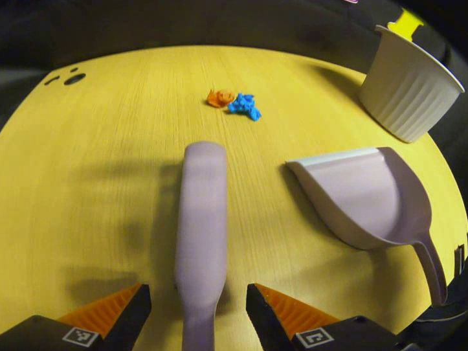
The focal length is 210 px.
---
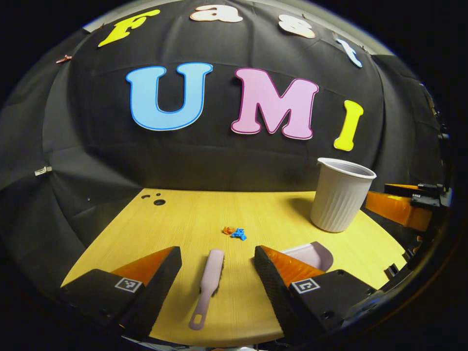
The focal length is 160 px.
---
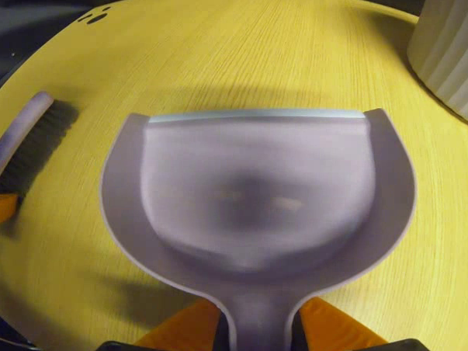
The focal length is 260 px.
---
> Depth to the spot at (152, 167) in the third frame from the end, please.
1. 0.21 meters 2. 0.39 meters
1
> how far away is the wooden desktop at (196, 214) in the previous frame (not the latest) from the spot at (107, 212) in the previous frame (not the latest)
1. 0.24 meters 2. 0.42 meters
2
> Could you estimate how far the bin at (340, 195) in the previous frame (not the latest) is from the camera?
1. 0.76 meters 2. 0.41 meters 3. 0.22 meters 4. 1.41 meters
2
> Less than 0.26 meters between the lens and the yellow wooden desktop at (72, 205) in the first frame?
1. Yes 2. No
1
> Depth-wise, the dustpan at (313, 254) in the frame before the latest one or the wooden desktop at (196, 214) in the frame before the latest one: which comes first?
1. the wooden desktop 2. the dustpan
2
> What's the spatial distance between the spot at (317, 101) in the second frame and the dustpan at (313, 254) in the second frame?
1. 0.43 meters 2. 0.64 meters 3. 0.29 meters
2
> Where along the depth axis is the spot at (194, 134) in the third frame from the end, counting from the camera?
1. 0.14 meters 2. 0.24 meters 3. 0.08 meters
2
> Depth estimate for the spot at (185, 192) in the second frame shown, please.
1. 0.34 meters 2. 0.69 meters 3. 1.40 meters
2
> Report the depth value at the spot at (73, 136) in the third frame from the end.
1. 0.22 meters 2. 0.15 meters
1
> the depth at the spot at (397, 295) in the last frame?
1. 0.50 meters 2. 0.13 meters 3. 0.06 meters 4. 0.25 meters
2
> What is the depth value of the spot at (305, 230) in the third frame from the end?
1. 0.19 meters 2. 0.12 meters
1
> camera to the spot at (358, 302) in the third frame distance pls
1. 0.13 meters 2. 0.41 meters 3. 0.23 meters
1
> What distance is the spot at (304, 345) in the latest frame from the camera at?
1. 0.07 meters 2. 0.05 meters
1
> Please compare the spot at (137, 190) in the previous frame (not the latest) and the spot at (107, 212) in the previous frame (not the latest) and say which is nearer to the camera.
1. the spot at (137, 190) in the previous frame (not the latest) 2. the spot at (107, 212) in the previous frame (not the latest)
2
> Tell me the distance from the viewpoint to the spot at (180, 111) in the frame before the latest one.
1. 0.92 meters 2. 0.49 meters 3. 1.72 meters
2
